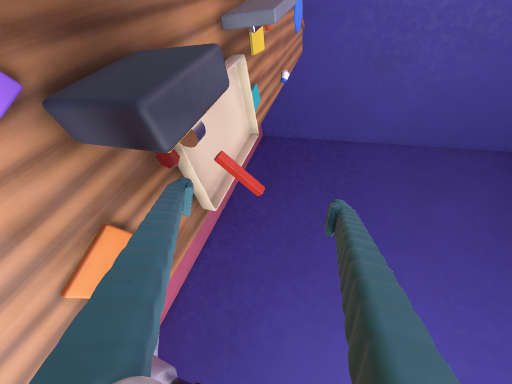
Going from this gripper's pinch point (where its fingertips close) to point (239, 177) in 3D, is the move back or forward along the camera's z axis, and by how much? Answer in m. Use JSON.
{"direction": "back", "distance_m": 0.026}

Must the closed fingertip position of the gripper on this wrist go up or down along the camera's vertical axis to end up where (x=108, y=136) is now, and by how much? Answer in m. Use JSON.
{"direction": "up", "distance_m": 0.069}

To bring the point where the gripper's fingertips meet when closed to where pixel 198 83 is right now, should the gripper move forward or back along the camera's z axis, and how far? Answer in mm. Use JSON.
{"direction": "back", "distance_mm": 98}

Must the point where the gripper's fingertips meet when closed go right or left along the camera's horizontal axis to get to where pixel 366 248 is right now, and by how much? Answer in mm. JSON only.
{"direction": "right", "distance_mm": 72}

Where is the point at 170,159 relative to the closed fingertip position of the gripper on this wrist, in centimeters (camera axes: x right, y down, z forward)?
(-12.8, -6.4, -0.4)

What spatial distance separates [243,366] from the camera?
129.2cm

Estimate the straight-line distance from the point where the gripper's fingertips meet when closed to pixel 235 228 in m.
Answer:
1.71

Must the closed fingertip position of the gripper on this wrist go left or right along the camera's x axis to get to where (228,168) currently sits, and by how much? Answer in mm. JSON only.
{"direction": "left", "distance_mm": 41}

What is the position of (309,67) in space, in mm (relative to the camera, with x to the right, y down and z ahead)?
(533, -1240, 2075)

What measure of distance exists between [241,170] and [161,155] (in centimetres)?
11.9

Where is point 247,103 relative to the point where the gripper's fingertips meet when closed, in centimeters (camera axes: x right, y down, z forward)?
(-2.9, -25.8, 26.2)

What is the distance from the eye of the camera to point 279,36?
0.79 m

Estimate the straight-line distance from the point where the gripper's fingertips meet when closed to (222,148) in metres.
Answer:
0.25

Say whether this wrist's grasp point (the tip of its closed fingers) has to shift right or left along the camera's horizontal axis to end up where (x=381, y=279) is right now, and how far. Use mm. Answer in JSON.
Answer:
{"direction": "right", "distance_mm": 59}

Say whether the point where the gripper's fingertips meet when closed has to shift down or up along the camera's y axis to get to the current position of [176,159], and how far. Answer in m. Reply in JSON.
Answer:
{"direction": "up", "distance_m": 0.065}

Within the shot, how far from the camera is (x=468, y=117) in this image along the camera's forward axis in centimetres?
194.0

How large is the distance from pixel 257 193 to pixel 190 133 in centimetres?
11.6

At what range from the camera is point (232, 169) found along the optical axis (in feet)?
0.88

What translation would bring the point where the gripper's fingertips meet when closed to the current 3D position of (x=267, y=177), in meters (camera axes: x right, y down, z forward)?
(0.124, -0.181, 2.044)
